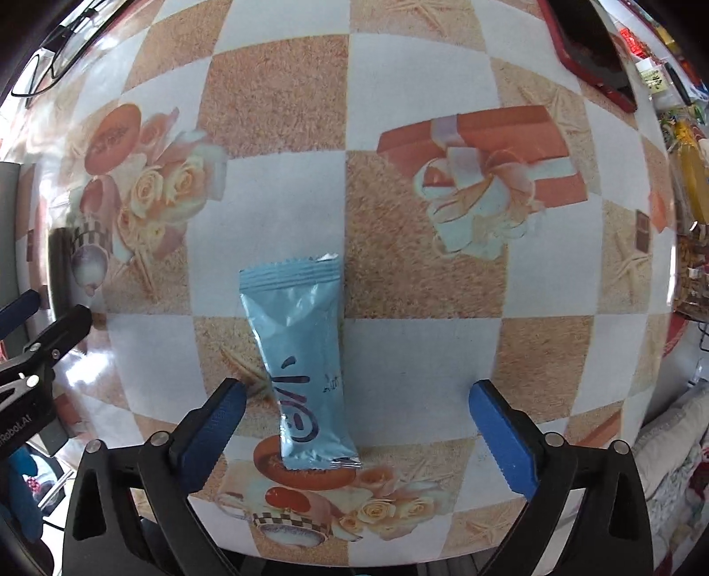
What's the distance between the surface at (142,198) and the surface at (159,175) in centimeters? Format: JSON
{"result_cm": 1.8}
From the camera, how far is the surface at (142,198) in centimeters? Format: JSON
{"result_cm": 11.6}
What's the depth to the surface at (472,150) in centimeters? Format: JSON
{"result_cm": 11.1}
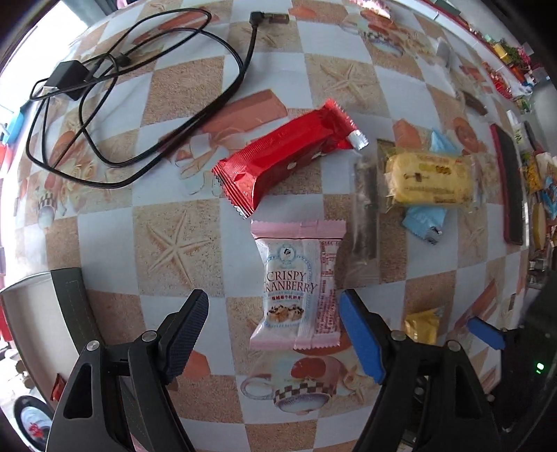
What's the distance between the surface at (261,53) and the surface at (269,293) in centimeters? Format: JSON
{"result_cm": 19.6}
From the camera, how far is the surface at (209,189) in centimeters? Format: JSON
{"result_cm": 14.0}
What's the depth to the surface at (272,361) in centimeters? Format: JSON
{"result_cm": 14.6}
